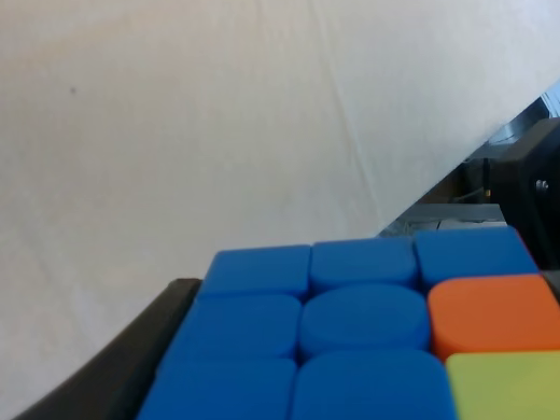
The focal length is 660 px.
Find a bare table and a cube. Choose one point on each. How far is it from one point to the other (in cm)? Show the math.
Bare table: pixel (270, 72), depth ≈ 40.9 cm
Cube: pixel (366, 332), depth ≈ 8.6 cm
Difference in the image plane ≈ 9.6 cm
Depth difference = 40.9 - 8.6 = 32.3 cm
Straight-line distance = sqrt(difference in the image plane^2 + depth difference^2) = sqrt(9.6^2 + 32.3^2) = 33.7 cm
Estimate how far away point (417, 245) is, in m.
0.109
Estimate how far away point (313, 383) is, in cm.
7.5
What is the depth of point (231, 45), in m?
0.391
